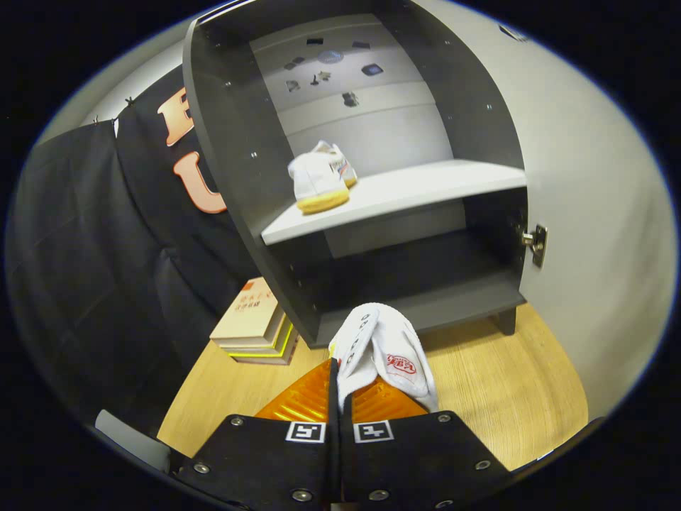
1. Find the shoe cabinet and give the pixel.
<230, 142>
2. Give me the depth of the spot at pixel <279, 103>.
Approximately 408 mm.
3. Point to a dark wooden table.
No dark wooden table in view.
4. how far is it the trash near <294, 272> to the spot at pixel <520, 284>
Not in view.
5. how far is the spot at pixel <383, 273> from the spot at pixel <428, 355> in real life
Approximately 202 mm.
